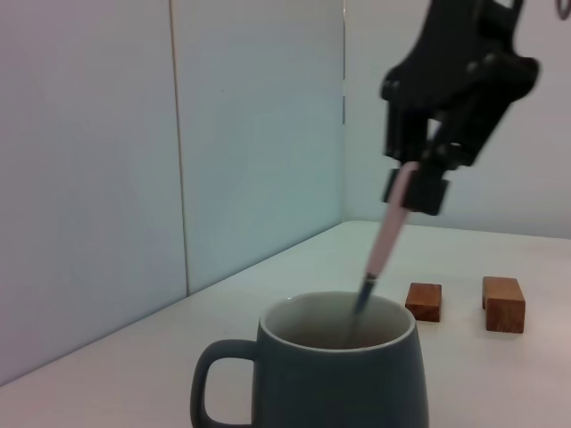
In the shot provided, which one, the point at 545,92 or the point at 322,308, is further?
the point at 545,92

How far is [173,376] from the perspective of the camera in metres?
0.403

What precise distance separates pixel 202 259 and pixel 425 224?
40.0 cm

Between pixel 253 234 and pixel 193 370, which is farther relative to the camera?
pixel 253 234

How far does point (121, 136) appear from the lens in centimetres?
47.1

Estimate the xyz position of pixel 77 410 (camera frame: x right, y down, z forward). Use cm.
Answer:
(-13.4, 12.9, 36.4)

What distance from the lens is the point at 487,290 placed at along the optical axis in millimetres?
471

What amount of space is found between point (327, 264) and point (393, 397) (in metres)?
0.415

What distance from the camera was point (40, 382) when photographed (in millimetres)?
402

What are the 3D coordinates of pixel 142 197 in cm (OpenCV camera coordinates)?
(-12.5, -1.7, 49.7)

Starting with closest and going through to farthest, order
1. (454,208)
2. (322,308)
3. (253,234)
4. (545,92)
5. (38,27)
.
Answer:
(322,308) → (38,27) → (253,234) → (545,92) → (454,208)

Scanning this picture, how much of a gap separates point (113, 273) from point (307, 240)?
0.349m

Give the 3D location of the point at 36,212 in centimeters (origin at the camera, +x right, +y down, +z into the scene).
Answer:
(-18.1, -0.3, 40.7)

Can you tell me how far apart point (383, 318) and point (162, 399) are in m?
0.172

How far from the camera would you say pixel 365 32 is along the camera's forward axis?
0.823 metres

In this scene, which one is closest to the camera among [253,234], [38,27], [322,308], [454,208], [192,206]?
[322,308]

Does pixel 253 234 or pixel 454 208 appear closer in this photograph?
pixel 253 234

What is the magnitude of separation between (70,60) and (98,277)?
177mm

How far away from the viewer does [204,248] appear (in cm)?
58.2

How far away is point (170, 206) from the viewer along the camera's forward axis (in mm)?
531

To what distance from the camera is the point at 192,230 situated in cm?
56.2

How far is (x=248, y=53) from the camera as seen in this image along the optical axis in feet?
2.037

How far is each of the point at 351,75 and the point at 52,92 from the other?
0.532m
